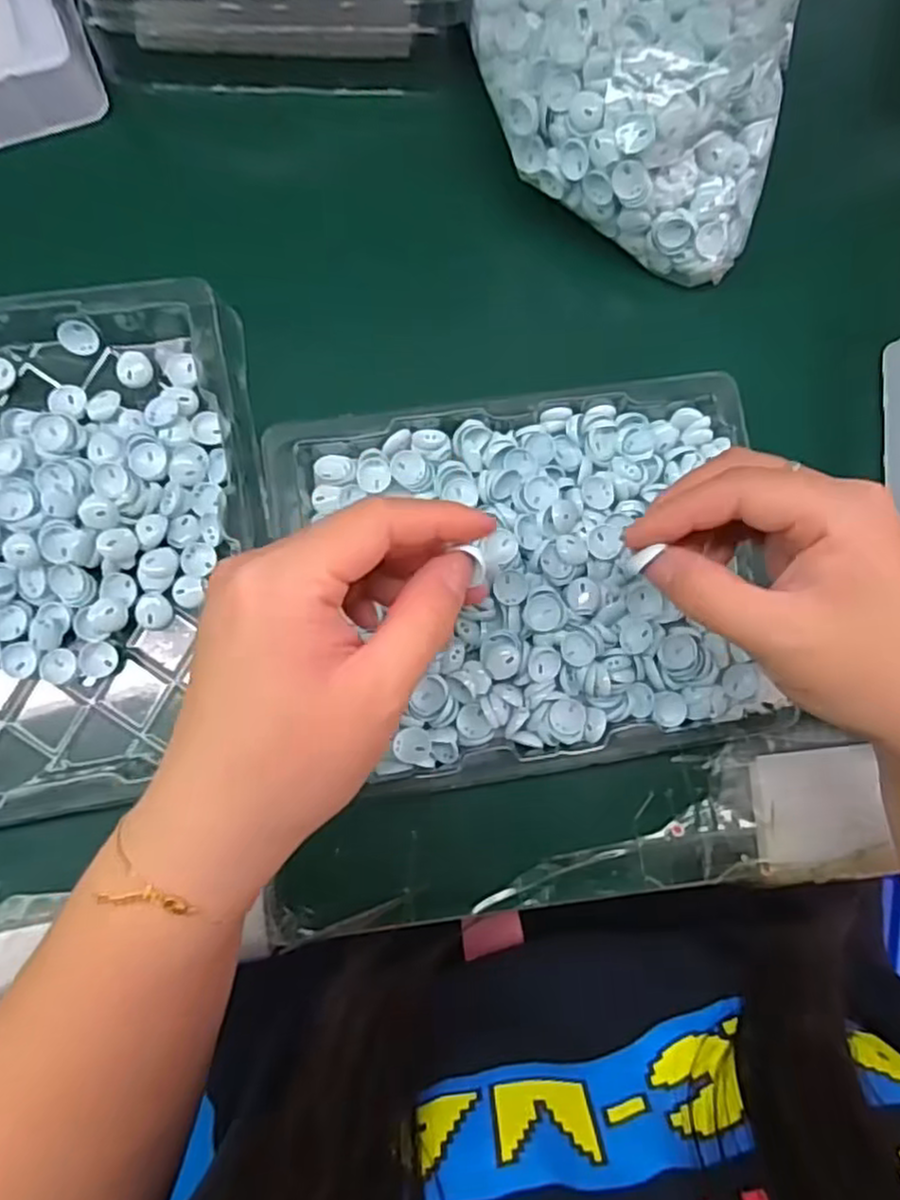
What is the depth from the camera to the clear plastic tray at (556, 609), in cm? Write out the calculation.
Edge pixels: (267, 512), (745, 442)
True size across the view: about 22.2 cm
Apparent size = sqrt((745 - 267)^2 + (512 - 442)^2) = 483 px
Focal length: about 720 px
Depth = focal length * true size / apparent size = 720 * 22.2 / 483 = 33.1 cm
